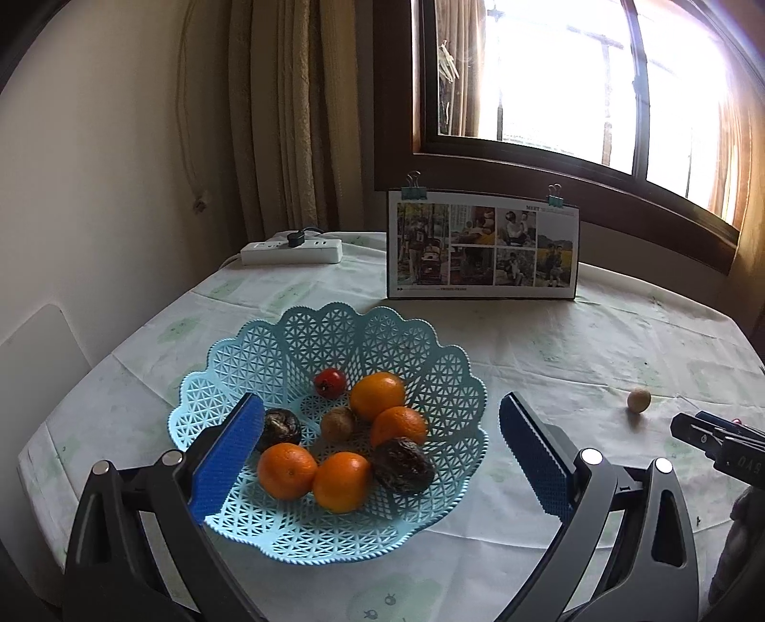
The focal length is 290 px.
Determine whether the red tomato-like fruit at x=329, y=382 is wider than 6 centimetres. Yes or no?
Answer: No
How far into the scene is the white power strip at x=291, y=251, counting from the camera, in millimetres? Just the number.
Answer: 478
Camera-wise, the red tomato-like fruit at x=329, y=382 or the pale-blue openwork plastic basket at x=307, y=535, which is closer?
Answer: pale-blue openwork plastic basket
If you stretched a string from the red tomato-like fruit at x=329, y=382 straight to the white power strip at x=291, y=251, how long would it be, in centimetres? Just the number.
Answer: 31.5
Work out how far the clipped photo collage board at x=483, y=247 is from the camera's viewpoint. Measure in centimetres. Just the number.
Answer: 36.5
